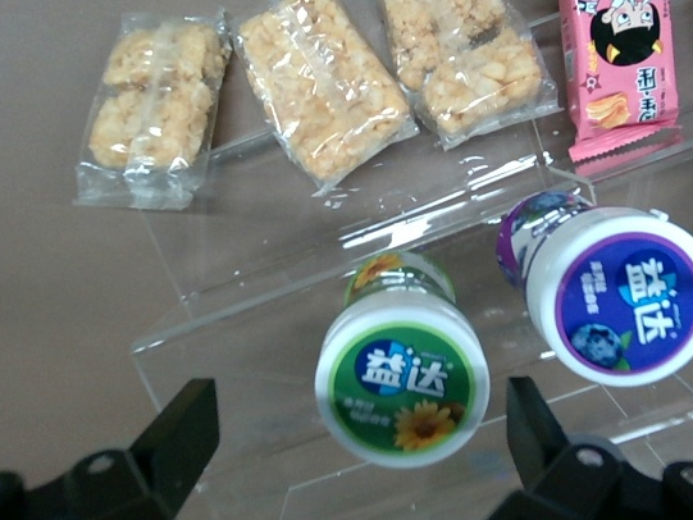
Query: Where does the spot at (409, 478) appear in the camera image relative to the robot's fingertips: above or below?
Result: The spot at (409, 478) appears below the robot's fingertips in the camera image.
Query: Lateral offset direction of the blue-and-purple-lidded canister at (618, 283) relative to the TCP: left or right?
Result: Right, no doubt.
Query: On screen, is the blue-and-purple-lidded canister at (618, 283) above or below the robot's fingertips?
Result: The blue-and-purple-lidded canister at (618, 283) appears above the robot's fingertips in the 2D image.
